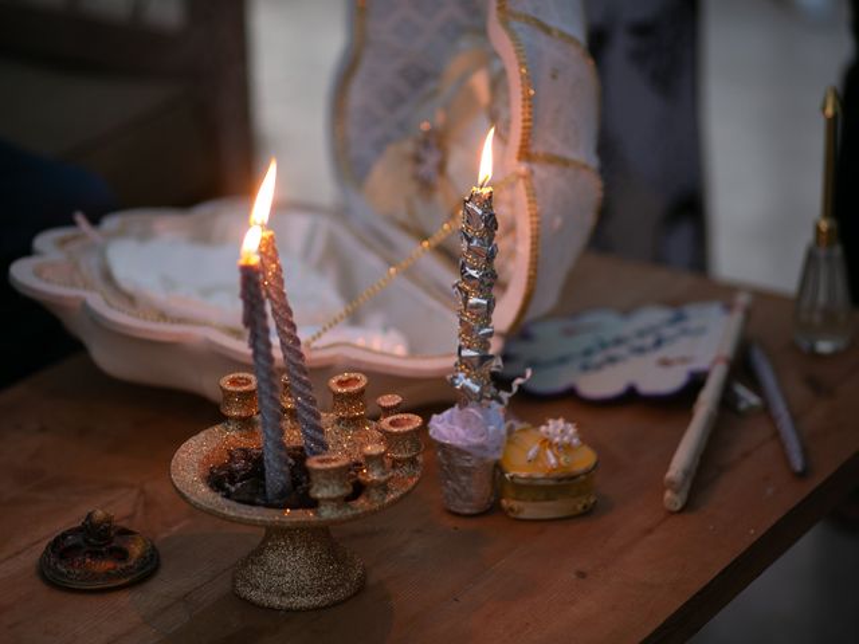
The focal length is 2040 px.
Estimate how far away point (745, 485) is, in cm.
132.1
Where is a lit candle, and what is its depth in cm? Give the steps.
Pixel: (286, 322)
Edge pixels: (273, 158), (313, 454)
Size in the image = √((313 - 273)² + (454 - 158)²) = 299 px
Actual size ≈ 16.3 cm
Distance from the camera = focal length · actual size / size in the image = 2040 · 16.3 / 299 = 111.2 cm
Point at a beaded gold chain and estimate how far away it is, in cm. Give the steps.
Pixel: (397, 270)
Edge pixels: (306, 345), (513, 173)
Size in the image = √((513 - 306)² + (345 - 173)²) = 269 px
Actual size ≈ 18.6 cm
Distance from the camera = focal length · actual size / size in the image = 2040 · 18.6 / 269 = 141.1 cm
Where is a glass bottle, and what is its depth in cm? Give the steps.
Pixel: (826, 262)
Edge pixels: (820, 353), (831, 87)
Size in the image = √((831 - 820)² + (353 - 87)²) = 266 px
Actual size ≈ 20.0 cm
Distance from the camera = focal length · actual size / size in the image = 2040 · 20.0 / 266 = 153.4 cm
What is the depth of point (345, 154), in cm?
167.0
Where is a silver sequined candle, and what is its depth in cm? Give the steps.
Pixel: (263, 370)
Edge pixels: (247, 234), (279, 499)
Size in the image = √((279 - 247)² + (499 - 234)²) = 267 px
Actual size ≈ 14.3 cm
Distance from the camera = focal length · actual size / size in the image = 2040 · 14.3 / 267 = 109.3 cm
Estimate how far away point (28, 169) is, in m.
1.68
